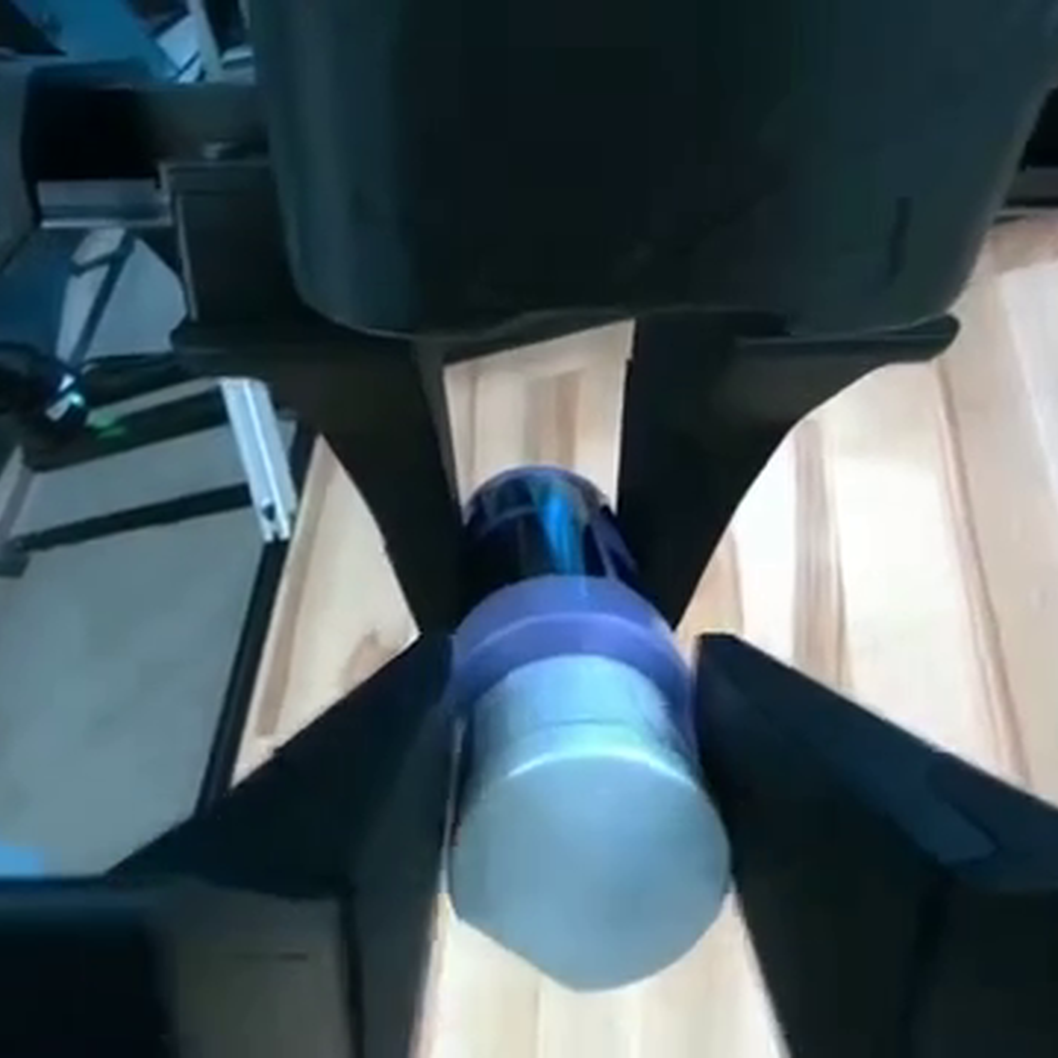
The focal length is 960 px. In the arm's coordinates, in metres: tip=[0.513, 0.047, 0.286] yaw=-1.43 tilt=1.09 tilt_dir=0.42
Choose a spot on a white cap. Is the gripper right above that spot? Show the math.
White cap: at (568, 809)
Spot straight below the gripper: (596, 681)
Error right in the picture: about 0.001 m
Error up in the picture: about -0.019 m
Picture right, in the arm's axes = (cos(yaw), sin(yaw)) = (cos(-1.43), sin(-1.43)) = (0.140, -0.990)
Picture up, in the arm's axes = (-sin(yaw), cos(yaw)) = (0.990, 0.140)
Move = error right * picture right + error up * picture up = 0.001 * (0.140, -0.990) + (-0.019) * (0.990, 0.140) = (-0.019, -0.004) m
New position = tip + move = (0.513, 0.047) + (-0.019, -0.004) = (0.494, 0.043) m
Length of the move = sqrt((-0.019)^2 + (-0.004)^2) = 0.019 m
Lined up (within 0.02 m)? 0.019 < 0.02, so yes
